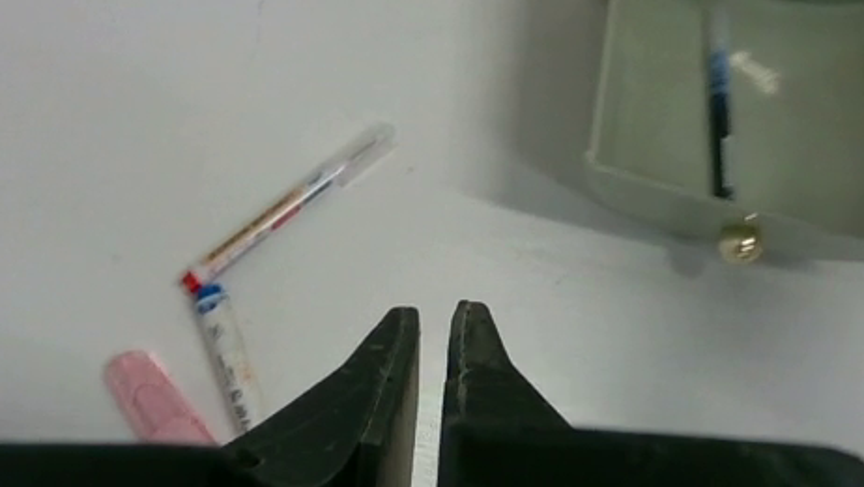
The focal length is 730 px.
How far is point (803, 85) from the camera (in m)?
0.473
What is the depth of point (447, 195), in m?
0.395
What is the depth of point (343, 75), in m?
0.399
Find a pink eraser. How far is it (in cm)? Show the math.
Position in the image: (159, 414)
Opposite edges: (132, 425), (178, 390)
Size in the image = sqrt((178 - 132)**2 + (425 - 390)**2) = 58 px
True size ~ 2.4 cm
Distance from the camera = focal length * true size / size in the image = 730 * 2.4 / 58 = 30.2 cm
